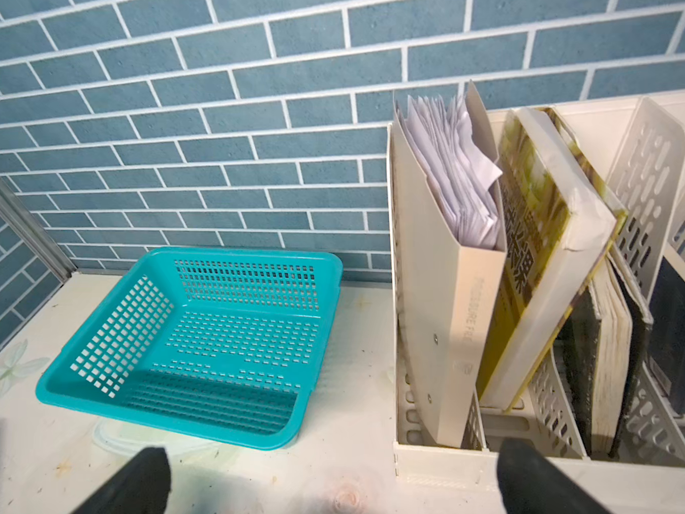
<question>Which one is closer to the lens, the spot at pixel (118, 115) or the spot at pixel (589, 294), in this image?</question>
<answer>The spot at pixel (589, 294) is closer.</answer>
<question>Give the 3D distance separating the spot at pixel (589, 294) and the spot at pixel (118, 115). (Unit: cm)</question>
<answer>My estimate is 62.2 centimeters.</answer>
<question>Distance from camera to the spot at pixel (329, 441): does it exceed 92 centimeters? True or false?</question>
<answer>false</answer>
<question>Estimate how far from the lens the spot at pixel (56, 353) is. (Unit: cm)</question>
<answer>That's 59.0 centimeters.</answer>
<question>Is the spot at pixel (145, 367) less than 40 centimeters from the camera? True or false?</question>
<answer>false</answer>
